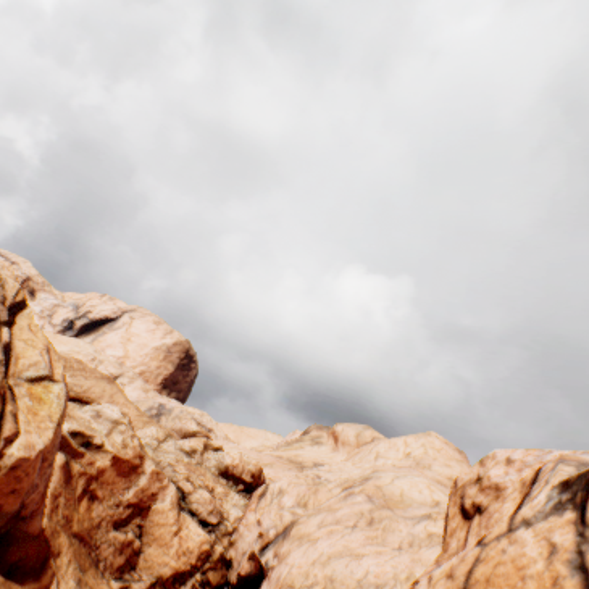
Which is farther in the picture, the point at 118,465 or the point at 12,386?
the point at 118,465

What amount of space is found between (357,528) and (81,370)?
26.5 metres

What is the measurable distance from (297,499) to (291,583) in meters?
7.67

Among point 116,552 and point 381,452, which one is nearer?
point 116,552

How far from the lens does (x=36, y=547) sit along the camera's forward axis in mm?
12272

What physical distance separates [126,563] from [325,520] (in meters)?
10.3

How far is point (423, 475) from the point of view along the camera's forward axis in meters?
29.0

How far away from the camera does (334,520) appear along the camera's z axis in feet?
79.7

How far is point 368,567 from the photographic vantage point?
20.8 meters

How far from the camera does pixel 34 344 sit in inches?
547

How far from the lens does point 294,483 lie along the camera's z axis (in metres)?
30.4

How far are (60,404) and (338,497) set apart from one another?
55.9 ft

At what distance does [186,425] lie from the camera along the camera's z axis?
41.2 m

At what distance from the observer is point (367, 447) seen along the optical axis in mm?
40181

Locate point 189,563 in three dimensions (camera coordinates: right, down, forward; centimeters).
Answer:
(-534, 1380, 2832)

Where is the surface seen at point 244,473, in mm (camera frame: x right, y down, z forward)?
(-3081, 11250, 34187)

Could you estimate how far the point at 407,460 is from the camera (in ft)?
108

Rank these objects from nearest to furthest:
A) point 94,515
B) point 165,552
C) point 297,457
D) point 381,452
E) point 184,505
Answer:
point 94,515, point 165,552, point 184,505, point 381,452, point 297,457

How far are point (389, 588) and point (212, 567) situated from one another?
12994 millimetres

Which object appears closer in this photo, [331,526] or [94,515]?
[331,526]

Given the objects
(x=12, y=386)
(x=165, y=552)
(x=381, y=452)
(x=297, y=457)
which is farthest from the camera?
(x=297, y=457)

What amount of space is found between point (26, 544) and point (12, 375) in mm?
3678

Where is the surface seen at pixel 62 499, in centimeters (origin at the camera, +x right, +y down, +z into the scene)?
(-993, 870, 2352)
